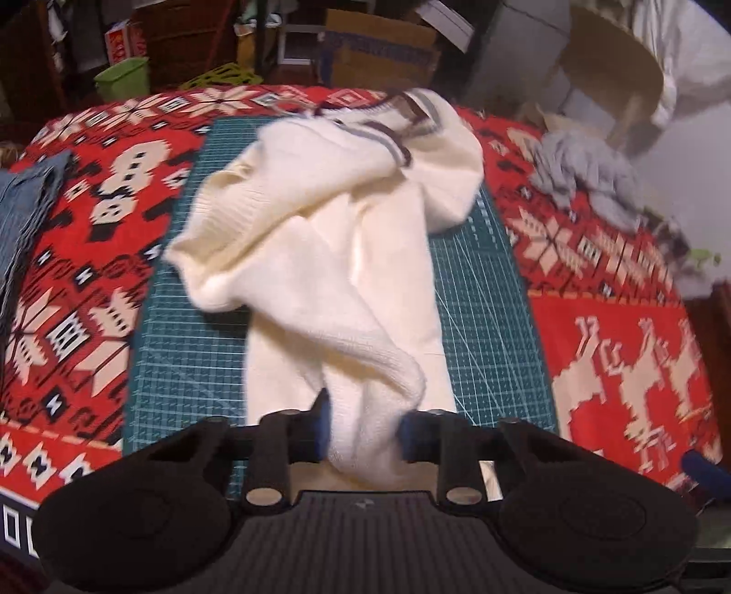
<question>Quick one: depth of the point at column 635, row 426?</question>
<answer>Roughly 23.4 cm.</answer>
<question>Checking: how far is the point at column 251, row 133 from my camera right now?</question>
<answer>Roughly 31.2 cm.</answer>
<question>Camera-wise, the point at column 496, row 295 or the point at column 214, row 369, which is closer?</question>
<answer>The point at column 214, row 369.</answer>
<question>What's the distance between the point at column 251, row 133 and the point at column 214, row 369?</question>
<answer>Roughly 25.9 cm.</answer>
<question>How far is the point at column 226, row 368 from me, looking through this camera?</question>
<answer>Roughly 20.0 cm.</answer>
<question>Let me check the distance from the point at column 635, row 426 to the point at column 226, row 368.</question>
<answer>Roughly 35.1 cm.</answer>
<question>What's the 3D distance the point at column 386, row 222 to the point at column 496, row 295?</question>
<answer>Roughly 11.1 cm.</answer>
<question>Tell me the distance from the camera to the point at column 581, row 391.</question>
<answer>Roughly 24.0 cm.</answer>
